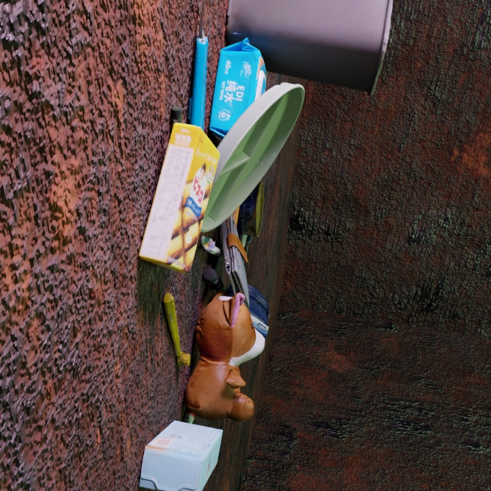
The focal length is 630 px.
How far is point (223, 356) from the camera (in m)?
0.90
